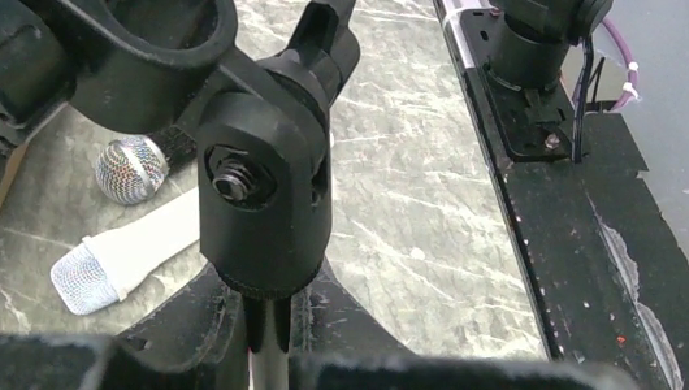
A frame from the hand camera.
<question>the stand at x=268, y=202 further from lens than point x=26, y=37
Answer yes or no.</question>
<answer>Yes</answer>
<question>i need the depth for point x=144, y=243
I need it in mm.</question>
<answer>374 mm</answer>
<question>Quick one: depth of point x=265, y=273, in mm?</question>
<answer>93 mm</answer>
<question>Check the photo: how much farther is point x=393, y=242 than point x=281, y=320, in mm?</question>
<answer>321 mm</answer>
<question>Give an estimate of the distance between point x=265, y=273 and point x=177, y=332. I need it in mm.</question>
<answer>18 mm</answer>
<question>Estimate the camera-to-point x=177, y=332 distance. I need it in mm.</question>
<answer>81 mm</answer>
